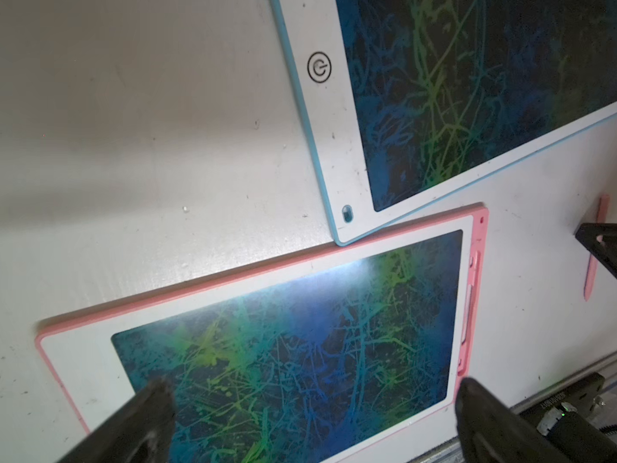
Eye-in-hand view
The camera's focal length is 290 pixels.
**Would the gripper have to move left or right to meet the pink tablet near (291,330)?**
left

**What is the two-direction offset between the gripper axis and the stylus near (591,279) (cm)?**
30.6 centimeters right and 10.2 centimeters down

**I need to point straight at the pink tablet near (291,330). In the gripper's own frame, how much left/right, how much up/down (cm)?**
1.5 centimeters left and 5.5 centimeters down

